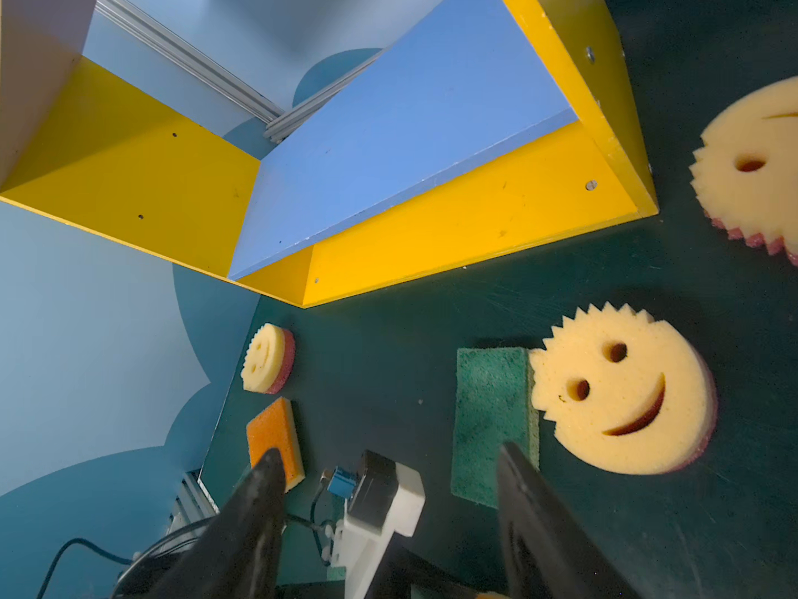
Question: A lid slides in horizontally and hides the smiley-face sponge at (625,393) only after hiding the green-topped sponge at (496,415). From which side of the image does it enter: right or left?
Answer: left

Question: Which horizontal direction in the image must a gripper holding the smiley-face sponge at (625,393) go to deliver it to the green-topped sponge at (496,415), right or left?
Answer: left

